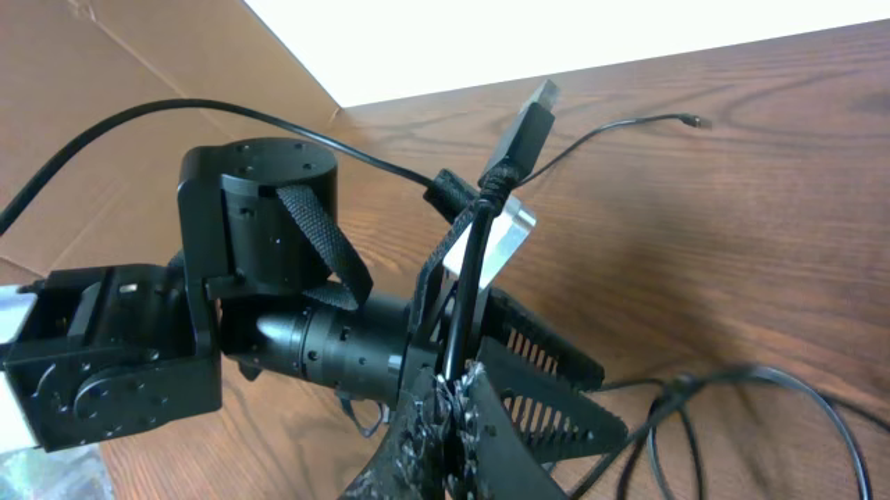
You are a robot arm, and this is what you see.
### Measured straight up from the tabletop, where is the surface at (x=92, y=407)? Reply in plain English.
Relative to the tabletop, the height of the surface at (x=92, y=407) is 27.2 cm.

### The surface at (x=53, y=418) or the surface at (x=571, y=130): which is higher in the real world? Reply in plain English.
The one that's higher is the surface at (x=53, y=418).

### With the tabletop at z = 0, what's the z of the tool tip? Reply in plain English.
To bring its tips level with the tabletop, the hand must descend 26.8 cm.

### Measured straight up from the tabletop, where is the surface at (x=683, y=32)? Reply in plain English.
Relative to the tabletop, the height of the surface at (x=683, y=32) is 2.1 cm.

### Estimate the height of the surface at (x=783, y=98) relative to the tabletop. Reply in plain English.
The surface at (x=783, y=98) is 0.0 cm above the tabletop.

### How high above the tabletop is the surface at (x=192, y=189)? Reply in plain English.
Measured up from the tabletop, the surface at (x=192, y=189) is at 30.0 cm.

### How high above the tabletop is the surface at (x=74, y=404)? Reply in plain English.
Relative to the tabletop, the height of the surface at (x=74, y=404) is 27.7 cm.

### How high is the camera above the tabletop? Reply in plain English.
The lens's height over the tabletop is 34.7 cm.

